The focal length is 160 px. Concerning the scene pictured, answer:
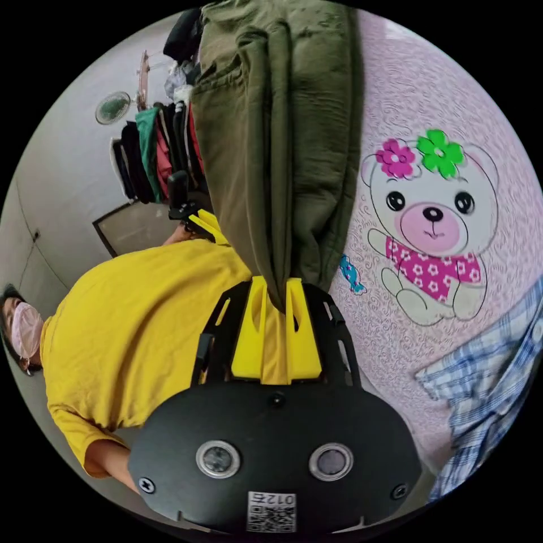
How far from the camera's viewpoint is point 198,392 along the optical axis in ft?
0.14

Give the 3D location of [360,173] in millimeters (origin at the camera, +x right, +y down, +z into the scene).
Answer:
(86, -100, 121)

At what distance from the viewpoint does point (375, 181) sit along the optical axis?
0.368ft

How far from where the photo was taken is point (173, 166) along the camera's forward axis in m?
0.51

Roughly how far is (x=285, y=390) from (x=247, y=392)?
13mm

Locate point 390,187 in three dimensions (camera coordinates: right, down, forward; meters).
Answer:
(0.103, -0.077, 0.102)

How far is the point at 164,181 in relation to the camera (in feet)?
1.78

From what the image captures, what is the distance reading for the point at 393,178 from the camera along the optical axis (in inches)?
3.81

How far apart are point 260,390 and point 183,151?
2.656 feet

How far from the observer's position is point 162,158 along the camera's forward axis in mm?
451

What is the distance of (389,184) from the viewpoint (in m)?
0.10

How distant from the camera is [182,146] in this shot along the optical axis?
0.47 meters

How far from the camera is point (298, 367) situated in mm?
61

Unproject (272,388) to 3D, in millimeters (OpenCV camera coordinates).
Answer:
(0, 39, 47)
